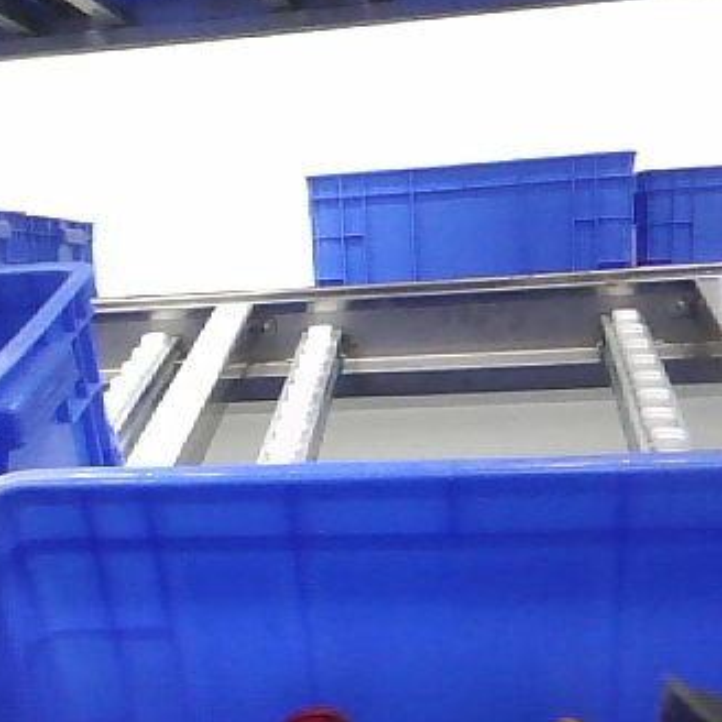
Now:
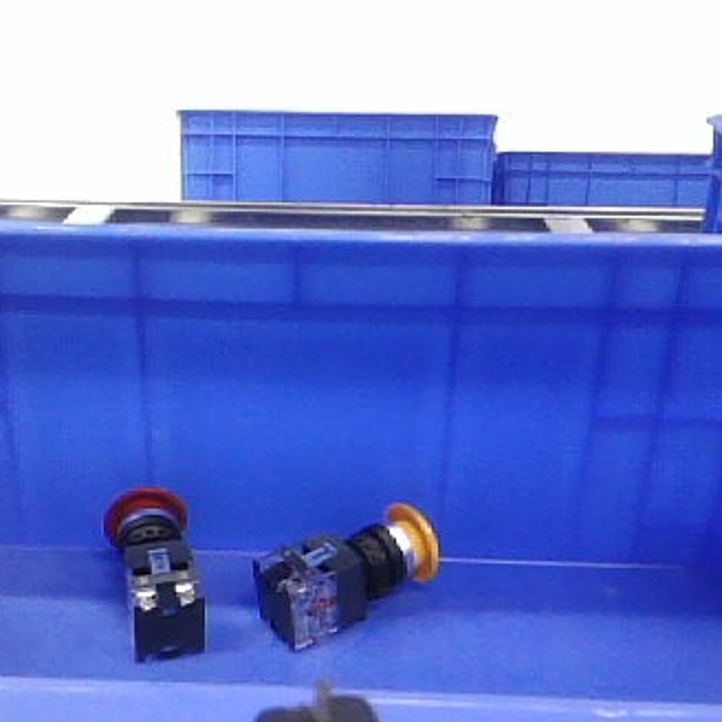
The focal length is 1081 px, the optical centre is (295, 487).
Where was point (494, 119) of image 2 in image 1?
[632, 154]
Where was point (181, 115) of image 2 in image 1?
[309, 181]
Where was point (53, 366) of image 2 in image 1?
[215, 597]
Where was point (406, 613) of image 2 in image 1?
out of view
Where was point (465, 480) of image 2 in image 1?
[638, 688]
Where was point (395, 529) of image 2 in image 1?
out of view
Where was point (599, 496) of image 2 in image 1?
out of view
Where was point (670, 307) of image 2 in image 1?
out of view
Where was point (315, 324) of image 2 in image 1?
[473, 550]
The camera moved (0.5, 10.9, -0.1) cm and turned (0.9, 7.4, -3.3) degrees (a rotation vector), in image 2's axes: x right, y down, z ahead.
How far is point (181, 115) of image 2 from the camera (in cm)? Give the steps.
In image 1: (309, 181)
Lens distortion: small
Corrected for the turn = (309, 181) rotated by (-0.9, -7.4, 3.3) degrees = (186, 195)
Parallax in y = 195 - 115 = 80 px
Pixels from centre = 195 - 487 = -292 px
Depth = (focal length × move down - pixels from centre × move ahead) / parallax = (1081 × 10.9 - (-292) × (-0.1)) / 80 = (11782.9 - 29.2) / 80 = 11753.7 / 80 = 146.9 cm
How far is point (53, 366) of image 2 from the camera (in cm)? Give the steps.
In image 1: (215, 597)
Lens distortion: small
Corrected for the turn = (215, 597) rotated by (-0.9, -7.4, 3.3) degrees = (65, 607)
Parallax in y = 607 - 366 = 241 px
Pixels from centre = 607 - 487 = 120 px
Depth = (focal length × move down - pixels from centre × move ahead) / parallax = (1081 × 10.9 - 120 × (-0.1)) / 241 = (11782.9 - (-12)) / 241 = 11794.9 / 241 = 48.9 cm
